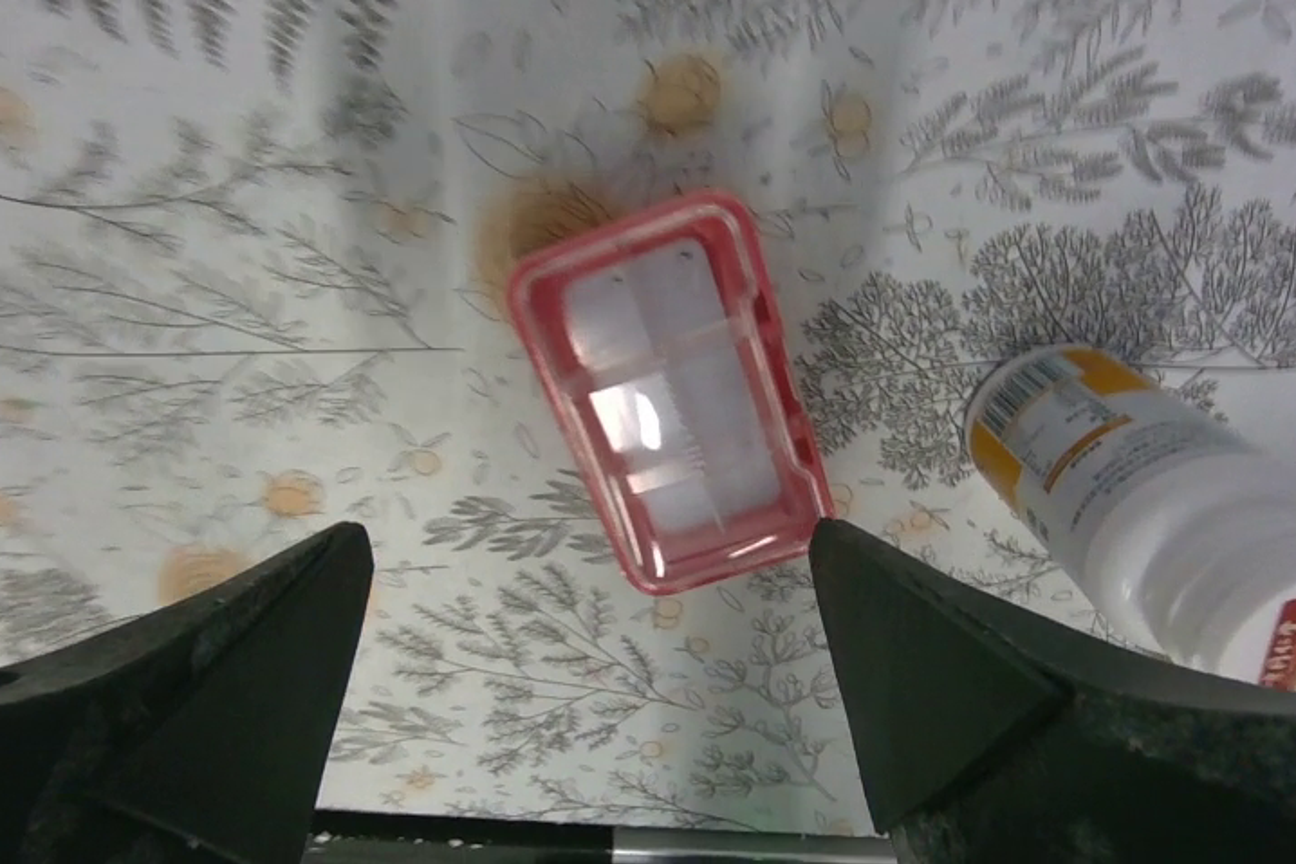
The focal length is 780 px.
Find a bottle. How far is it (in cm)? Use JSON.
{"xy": [1195, 536], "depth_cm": 15.7}
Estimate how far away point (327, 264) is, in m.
0.225
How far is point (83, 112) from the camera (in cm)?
20.8
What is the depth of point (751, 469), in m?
0.238
